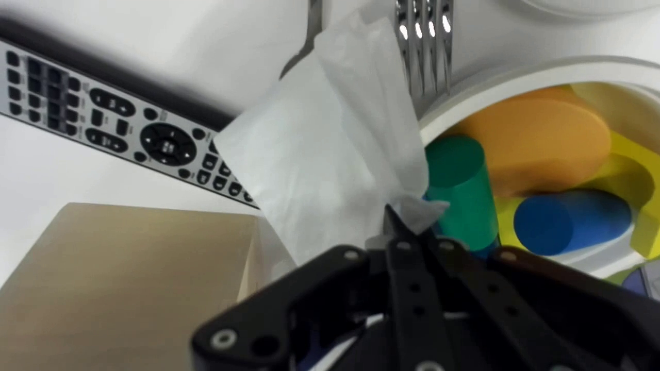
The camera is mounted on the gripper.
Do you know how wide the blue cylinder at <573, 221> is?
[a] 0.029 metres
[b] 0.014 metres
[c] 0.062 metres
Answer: [a] 0.029 metres
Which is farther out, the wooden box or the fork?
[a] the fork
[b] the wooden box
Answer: [b] the wooden box
